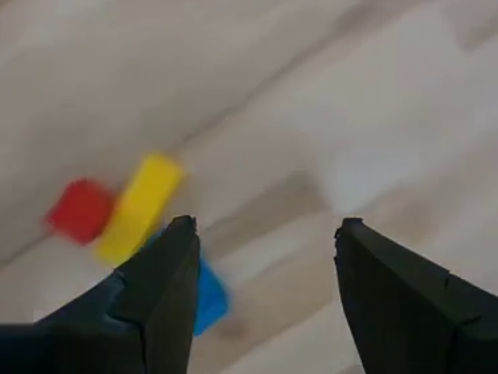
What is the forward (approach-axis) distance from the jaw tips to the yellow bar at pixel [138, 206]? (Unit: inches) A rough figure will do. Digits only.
6
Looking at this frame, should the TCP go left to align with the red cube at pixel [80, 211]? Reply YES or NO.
YES.
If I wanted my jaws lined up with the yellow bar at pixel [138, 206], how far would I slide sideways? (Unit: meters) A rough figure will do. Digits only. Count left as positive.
0.07
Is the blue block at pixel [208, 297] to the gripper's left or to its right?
left
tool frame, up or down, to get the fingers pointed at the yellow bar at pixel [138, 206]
down
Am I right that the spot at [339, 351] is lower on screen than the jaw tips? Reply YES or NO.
YES.
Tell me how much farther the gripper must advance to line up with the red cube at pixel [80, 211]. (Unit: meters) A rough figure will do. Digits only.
0.14
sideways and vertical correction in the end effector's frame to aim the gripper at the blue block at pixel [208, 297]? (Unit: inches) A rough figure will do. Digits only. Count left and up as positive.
(1, -5)
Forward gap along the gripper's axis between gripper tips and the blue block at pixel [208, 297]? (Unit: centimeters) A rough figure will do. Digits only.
13
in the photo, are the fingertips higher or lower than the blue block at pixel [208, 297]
Higher.
